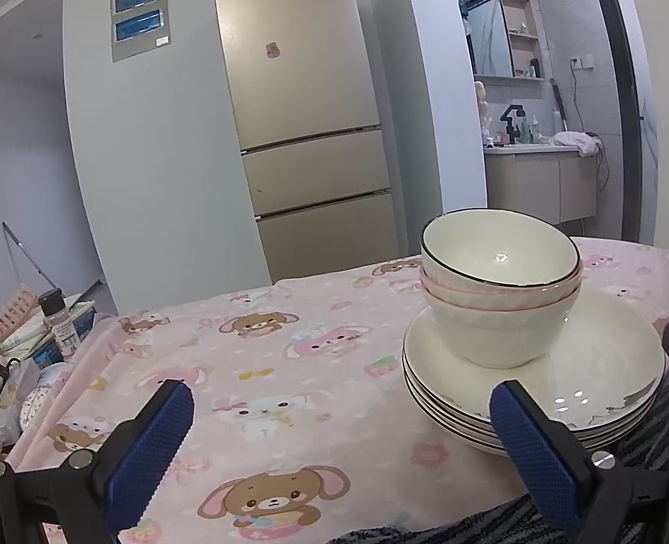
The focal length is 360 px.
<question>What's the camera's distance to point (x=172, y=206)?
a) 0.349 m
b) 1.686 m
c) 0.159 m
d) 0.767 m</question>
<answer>b)</answer>
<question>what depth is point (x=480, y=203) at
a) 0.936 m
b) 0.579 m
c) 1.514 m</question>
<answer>c)</answer>
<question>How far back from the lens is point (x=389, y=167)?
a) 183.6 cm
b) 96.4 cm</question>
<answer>a)</answer>
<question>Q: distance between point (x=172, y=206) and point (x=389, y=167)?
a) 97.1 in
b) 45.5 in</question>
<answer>b)</answer>
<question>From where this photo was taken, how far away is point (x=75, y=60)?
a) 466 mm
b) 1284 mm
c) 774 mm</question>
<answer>b)</answer>
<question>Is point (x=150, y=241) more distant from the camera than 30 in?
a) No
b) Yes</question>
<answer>b)</answer>
